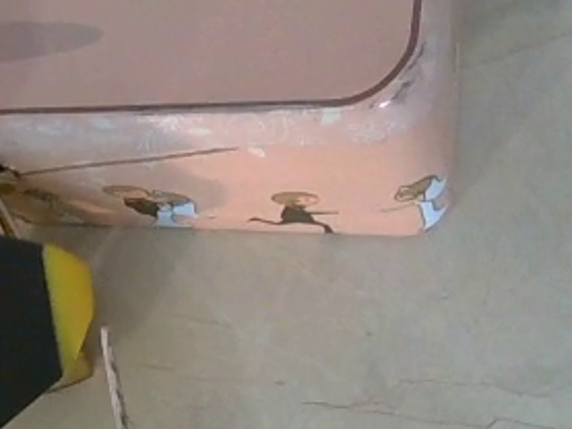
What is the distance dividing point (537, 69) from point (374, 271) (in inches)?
2.93

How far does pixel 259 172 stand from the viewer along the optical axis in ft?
0.653

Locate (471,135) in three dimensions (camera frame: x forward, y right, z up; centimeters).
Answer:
(24.7, 5.2, 2.3)

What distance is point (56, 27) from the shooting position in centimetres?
19.0

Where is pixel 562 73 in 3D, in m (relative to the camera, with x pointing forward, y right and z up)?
(0.247, 0.077, 0.040)

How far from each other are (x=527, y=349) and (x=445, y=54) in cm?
8.9

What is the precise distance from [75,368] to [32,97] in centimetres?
9.0

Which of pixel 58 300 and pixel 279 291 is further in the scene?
pixel 279 291

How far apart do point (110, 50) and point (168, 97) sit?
0.84 inches

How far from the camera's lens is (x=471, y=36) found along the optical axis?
0.843 feet

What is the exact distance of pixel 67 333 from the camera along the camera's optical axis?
20.6 centimetres

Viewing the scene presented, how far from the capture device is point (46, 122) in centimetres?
18.5

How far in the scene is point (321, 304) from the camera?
0.788ft

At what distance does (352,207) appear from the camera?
8.51 inches

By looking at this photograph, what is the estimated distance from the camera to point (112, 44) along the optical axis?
184mm

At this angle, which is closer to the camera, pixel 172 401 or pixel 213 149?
pixel 213 149

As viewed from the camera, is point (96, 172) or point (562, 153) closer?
point (96, 172)

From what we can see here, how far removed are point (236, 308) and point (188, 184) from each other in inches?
1.97

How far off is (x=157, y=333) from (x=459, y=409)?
0.297 feet

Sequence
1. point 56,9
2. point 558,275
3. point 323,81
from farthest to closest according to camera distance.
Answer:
point 558,275 > point 56,9 > point 323,81

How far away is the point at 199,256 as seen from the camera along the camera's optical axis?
25.4 centimetres

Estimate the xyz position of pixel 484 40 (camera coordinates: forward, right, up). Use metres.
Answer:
(0.256, 0.057, 0.051)

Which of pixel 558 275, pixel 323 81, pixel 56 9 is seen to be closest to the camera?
pixel 323 81
